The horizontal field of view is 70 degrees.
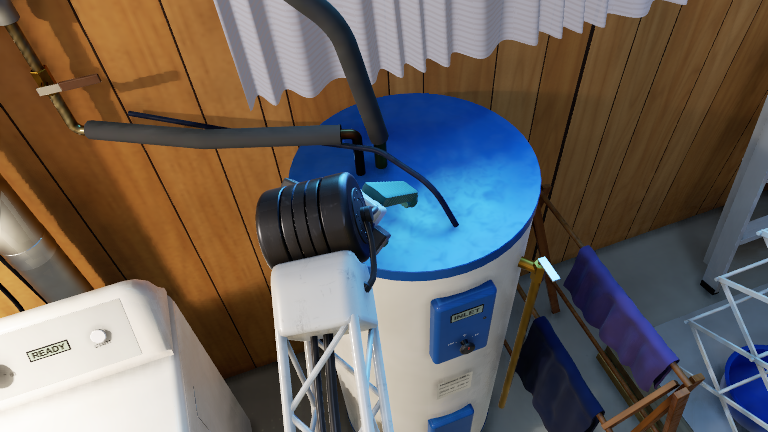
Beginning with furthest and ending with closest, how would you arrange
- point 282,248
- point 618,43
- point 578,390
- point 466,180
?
point 618,43 → point 578,390 → point 466,180 → point 282,248

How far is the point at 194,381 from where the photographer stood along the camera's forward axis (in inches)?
55.07

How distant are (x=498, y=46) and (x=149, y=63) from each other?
88.9 centimetres

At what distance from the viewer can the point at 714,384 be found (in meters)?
1.874

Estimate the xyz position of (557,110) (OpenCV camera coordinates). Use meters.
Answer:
(0.560, -0.341, 1.772)

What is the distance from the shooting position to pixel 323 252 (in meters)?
0.493

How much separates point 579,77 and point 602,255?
1.112 m

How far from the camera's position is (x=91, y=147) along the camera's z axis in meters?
1.294

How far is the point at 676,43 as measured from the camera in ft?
5.713

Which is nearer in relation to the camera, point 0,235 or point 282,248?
point 282,248

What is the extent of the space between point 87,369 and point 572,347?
176.7cm

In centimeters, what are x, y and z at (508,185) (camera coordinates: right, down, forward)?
(26.5, -6.5, 117.0)

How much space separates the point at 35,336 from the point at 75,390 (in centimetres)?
15.5

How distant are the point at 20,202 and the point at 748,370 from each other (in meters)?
2.397

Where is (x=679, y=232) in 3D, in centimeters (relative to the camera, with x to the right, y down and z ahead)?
(140.0, 7.8, 260.0)

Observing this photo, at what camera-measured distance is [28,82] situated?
1.139 metres

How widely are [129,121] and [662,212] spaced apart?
7.405 feet

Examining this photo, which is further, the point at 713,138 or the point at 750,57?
the point at 713,138

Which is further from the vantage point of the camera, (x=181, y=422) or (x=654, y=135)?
(x=654, y=135)

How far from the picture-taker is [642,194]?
234.3cm

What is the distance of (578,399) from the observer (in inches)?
57.02

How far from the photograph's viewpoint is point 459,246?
107.0 cm

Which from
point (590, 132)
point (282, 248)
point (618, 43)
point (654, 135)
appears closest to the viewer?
point (282, 248)
